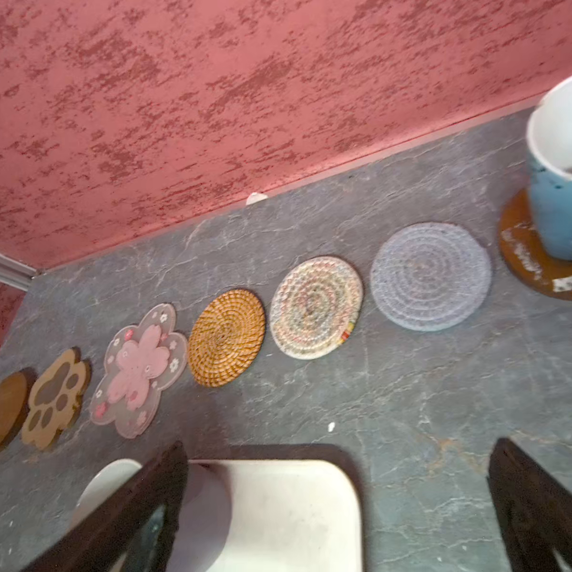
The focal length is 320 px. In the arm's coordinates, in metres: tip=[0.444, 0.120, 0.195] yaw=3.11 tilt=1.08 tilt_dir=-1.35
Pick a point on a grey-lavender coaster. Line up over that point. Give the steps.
Grey-lavender coaster: pixel (433, 265)
Where the gripper would land: (436, 476)
Gap right in the image ≈ 0.027 m
Gap up in the image ≈ 0.158 m
Image right, in the arm's axes = (cos(yaw), sin(yaw)) = (cos(3.11), sin(3.11)) = (-1.000, 0.032)
Image up, in the arm's axes = (-sin(yaw), cos(yaw)) = (-0.032, -1.000)
Move = gap right × image right + gap up × image up = 0.027 × (-1.000, 0.032) + 0.158 × (-0.032, -1.000) = (-0.032, -0.157) m
Goal = tip + move = (0.444, 0.120) + (-0.032, -0.157) = (0.412, -0.037) m
Distance to move = √((-0.032)² + (-0.157)²) = 0.160 m
Lined up before the move (within 0.02 m)? 0.160 ≥ 0.02, so no
